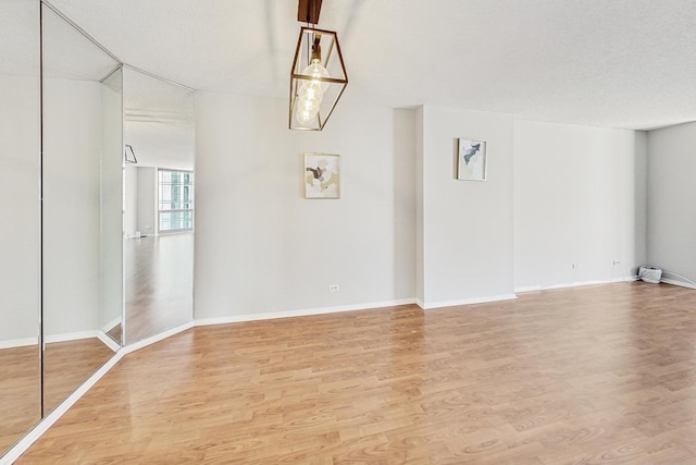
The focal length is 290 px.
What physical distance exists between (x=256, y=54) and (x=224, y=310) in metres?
2.71

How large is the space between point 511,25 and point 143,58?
120 inches

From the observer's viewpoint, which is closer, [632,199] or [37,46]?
[37,46]

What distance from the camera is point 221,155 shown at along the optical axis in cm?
339

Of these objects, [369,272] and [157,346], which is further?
[369,272]

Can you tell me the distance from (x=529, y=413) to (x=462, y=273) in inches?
90.4

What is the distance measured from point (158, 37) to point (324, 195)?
2.13 m

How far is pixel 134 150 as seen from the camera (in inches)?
112

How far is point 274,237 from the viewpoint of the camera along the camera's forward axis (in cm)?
360

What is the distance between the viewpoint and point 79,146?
2646 mm

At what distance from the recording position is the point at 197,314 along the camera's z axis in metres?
3.38

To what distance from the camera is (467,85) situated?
3.18m

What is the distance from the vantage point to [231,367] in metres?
2.49

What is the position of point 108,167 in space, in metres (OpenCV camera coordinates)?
(-2.24, -0.61, 2.73)

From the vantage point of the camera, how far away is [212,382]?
7.45 ft

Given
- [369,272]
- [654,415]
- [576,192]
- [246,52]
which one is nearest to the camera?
[654,415]

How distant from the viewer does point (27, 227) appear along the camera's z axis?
7.45 ft

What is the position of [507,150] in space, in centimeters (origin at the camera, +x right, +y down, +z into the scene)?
(229, -117, 421)

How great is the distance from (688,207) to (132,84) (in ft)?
25.9

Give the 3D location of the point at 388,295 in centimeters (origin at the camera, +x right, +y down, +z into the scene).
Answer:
(56, 87, 402)

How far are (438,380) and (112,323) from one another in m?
2.96

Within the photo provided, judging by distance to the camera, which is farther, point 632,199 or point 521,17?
point 632,199

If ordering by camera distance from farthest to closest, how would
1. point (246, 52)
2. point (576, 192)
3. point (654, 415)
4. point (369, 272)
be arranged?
point (576, 192), point (369, 272), point (246, 52), point (654, 415)
